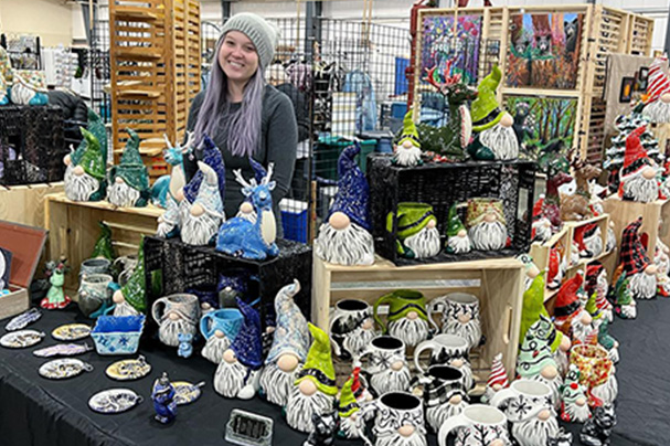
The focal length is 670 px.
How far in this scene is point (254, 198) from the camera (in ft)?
5.78

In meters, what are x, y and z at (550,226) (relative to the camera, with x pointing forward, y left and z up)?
(2.19, -0.70, -0.01)

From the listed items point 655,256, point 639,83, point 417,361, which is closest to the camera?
point 417,361

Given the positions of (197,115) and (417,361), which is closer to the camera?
(417,361)

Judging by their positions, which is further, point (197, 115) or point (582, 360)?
point (197, 115)

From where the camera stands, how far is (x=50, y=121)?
254 cm

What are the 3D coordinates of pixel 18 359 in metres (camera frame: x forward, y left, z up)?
(1.84, 0.87, -0.38)

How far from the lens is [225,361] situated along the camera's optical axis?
1671 mm

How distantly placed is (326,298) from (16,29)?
18.6 m

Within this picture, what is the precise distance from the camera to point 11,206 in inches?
96.0

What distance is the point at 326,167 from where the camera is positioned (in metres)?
6.24

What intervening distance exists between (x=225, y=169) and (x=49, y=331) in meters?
0.75

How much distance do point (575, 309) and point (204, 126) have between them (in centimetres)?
130

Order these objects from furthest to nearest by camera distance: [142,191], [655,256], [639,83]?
1. [639,83]
2. [655,256]
3. [142,191]

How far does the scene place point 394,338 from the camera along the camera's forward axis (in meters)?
1.68

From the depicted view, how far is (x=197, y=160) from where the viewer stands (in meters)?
2.14

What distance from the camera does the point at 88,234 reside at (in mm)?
2467

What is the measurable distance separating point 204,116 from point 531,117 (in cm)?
276

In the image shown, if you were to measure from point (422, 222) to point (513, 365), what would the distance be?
1.44 ft

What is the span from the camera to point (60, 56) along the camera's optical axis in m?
10.6

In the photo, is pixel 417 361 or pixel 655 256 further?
pixel 655 256

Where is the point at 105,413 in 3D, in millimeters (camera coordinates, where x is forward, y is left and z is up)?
(1561, 539, -447)

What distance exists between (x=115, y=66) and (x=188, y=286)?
1.86 metres
